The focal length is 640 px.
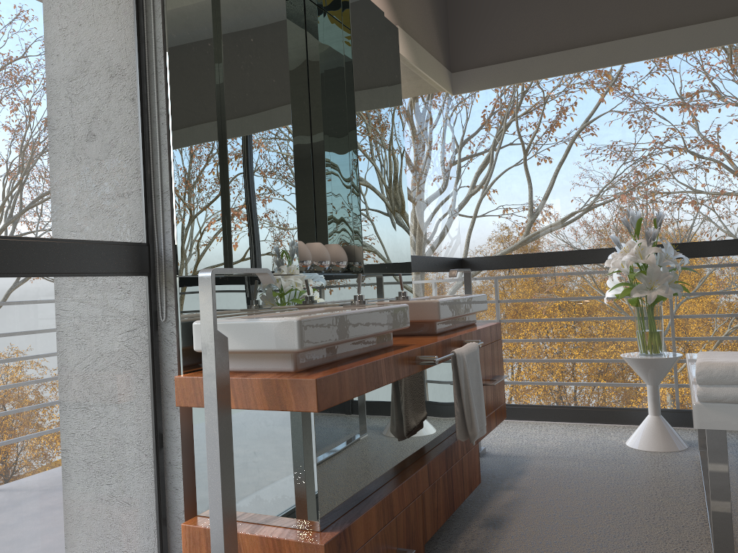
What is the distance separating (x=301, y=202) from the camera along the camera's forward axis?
286 cm

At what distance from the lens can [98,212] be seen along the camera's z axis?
5688 mm

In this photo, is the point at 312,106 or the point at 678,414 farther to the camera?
the point at 678,414

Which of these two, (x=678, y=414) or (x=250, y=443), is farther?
(x=678, y=414)

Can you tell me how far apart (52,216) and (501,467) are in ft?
15.0

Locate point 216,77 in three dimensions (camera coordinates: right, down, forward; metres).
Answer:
(-0.48, -0.61, 2.02)

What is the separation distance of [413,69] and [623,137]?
10.3 ft

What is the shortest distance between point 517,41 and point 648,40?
31.2 inches

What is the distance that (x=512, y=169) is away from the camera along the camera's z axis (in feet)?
21.1

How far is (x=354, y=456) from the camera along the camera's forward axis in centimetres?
182

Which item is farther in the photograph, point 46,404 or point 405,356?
point 46,404

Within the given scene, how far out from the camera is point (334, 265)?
2.76 meters

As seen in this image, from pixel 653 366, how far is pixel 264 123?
2356mm

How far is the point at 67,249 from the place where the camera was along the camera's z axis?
1.58m

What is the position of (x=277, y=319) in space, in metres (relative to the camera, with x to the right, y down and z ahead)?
(-0.24, 0.13, 1.65)

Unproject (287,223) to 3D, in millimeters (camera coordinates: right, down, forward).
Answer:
(-293, -168, 2311)

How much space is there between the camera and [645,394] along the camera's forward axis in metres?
33.4

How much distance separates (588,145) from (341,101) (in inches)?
151

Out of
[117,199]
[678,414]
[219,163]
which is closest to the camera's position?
[219,163]

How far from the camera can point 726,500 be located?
1.98m

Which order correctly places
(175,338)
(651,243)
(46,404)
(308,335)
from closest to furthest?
(308,335) → (175,338) → (651,243) → (46,404)

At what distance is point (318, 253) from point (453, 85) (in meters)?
2.20

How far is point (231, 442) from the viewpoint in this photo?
5.06 feet
